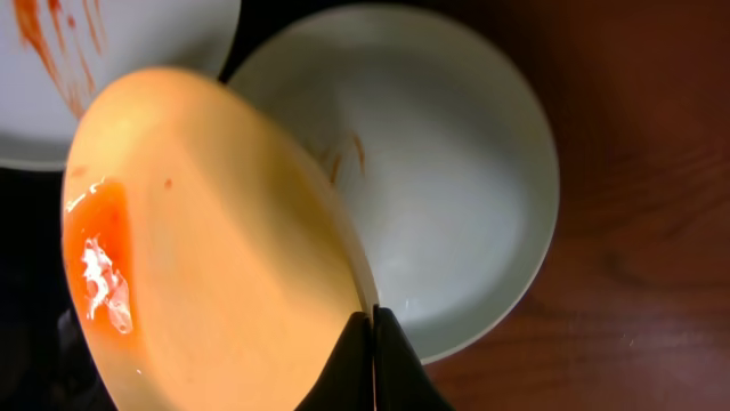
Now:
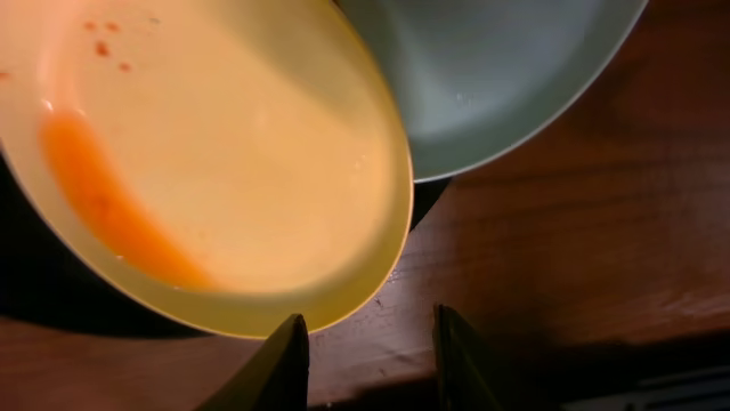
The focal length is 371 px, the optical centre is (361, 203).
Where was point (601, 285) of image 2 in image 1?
out of view
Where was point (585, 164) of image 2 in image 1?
[513, 335]
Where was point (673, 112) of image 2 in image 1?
[570, 298]
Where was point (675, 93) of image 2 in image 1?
[569, 284]
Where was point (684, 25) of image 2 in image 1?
[567, 240]
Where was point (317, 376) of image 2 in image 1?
out of view
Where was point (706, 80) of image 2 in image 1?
[587, 277]
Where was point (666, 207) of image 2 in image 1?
[577, 371]
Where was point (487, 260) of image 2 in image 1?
out of view
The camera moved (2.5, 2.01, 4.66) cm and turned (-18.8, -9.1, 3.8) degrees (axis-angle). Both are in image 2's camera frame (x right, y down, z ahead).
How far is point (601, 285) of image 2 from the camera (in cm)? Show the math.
Match in image 1: out of view, so can't triangulate
Depth ≈ 23.5 cm
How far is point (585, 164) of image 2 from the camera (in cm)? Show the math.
Match in image 1: (513, 335)
Lens distortion: small
With the camera's turn undone = (513, 335) rotated by (18.8, 9.1, -3.8) degrees = (581, 201)
Shift in y = 201 − 164 = 37 px
Pixels from centre = 201 − 203 = -2 px
Depth = (focal length × move down − pixels from centre × move ahead) ÷ shift = (371 × 2.01 − (-2) × 4.66) ÷ 37 = (745.71 − (-9.32)) ÷ 37 = 755.03 ÷ 37 = 20.4 cm
